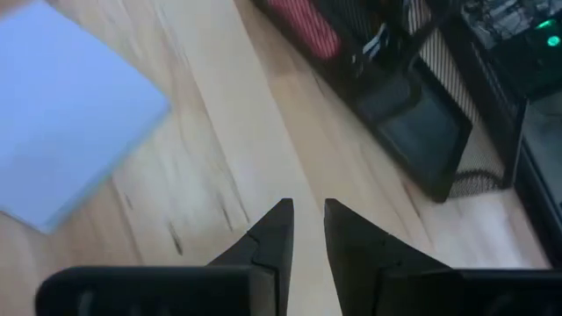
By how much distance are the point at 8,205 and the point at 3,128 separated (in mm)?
31

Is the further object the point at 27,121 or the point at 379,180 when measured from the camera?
the point at 379,180

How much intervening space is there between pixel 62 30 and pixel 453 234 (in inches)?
11.09

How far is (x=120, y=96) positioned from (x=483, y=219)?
0.288 m

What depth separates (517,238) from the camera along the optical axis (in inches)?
10.33

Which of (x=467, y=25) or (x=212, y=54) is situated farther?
(x=467, y=25)

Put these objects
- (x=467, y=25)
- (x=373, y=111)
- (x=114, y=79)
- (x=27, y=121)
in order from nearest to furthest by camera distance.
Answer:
1. (x=27, y=121)
2. (x=114, y=79)
3. (x=373, y=111)
4. (x=467, y=25)

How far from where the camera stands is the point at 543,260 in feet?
0.893

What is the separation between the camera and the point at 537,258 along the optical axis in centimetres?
26.9

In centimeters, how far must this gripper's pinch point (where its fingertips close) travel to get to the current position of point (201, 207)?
6.1

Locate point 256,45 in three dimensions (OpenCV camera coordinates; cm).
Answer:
(-1.6, -7.4, 18.4)

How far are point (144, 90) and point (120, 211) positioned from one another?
0.195 ft

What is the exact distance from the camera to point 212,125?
0.512 ft

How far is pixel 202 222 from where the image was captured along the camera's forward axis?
0.462ft

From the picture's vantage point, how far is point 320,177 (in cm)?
18.0

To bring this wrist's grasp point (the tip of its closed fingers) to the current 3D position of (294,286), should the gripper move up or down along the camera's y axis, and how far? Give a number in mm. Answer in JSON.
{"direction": "down", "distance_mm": 50}

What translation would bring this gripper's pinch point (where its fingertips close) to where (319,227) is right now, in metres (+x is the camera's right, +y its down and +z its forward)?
(0.012, 0.022, 0.061)

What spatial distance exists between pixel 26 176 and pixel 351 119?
0.593 ft

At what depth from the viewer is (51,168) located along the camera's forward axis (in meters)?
0.115

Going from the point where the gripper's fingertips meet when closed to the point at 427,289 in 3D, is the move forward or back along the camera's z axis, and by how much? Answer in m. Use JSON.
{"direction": "back", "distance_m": 0.065}

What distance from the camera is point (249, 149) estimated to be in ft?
0.533

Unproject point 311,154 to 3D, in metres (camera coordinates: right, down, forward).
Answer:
(0.019, -0.003, 0.181)

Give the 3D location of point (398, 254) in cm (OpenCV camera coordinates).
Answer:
(2.6, 2.1, 6.4)

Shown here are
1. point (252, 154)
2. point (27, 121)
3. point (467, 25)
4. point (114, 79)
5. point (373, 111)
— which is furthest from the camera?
point (467, 25)

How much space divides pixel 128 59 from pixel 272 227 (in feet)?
0.404

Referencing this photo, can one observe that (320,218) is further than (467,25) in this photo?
No

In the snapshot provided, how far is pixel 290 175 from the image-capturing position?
17.0 centimetres
